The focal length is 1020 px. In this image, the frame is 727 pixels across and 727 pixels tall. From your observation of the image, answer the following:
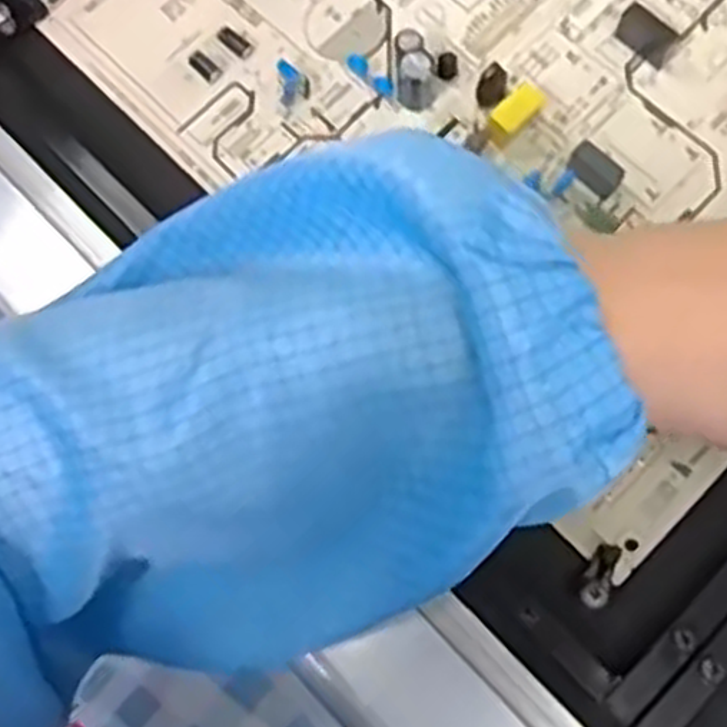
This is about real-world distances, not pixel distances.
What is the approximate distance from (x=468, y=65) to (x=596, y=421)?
178mm

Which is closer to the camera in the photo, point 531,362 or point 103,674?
point 531,362

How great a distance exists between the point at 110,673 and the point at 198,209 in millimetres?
307

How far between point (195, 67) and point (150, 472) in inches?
6.66

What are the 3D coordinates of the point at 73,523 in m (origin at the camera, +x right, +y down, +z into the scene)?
(-0.075, 0.040, 0.265)

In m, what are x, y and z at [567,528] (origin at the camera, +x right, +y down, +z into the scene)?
(0.061, 0.048, 0.312)

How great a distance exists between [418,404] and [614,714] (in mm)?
113

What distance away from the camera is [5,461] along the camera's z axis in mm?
262

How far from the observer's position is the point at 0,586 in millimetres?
270

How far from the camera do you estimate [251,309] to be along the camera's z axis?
0.251m

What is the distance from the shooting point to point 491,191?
0.230 meters

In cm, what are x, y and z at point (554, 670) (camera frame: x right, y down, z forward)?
(5.4, 8.6, 30.0)

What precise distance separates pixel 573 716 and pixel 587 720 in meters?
0.010

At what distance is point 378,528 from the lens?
26.8cm

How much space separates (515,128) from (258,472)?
0.149m

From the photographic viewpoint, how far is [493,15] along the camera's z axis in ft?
1.167

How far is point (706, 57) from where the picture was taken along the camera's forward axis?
34.7 centimetres

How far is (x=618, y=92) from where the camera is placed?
0.347 metres

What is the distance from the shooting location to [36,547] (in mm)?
274
